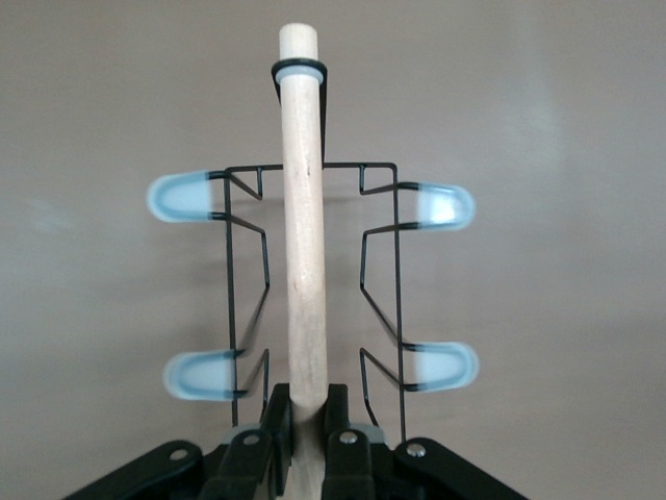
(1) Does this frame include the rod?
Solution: Yes
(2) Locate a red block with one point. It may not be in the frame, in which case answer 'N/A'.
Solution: N/A
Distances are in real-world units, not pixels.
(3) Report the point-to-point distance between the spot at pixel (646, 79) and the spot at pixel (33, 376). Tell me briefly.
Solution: The distance is about 691 millimetres.
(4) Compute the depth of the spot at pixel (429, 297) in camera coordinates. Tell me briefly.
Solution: Around 407 millimetres.
